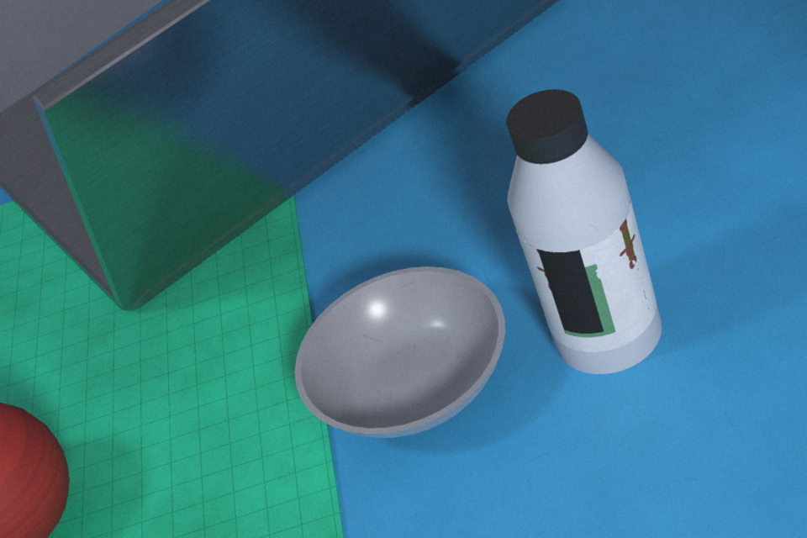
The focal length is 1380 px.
Question: Estimate depth: the bowl at pixel (x=401, y=352).
Answer: 0.652 m

Question: How far off is the surface at (x=730, y=267) from whoever took this picture?
Answer: 0.633 m

Question: What is the Euclidean distance between the bottle at pixel (x=580, y=237) and the bowl at pixel (x=401, y=352)?
Answer: 0.132 m

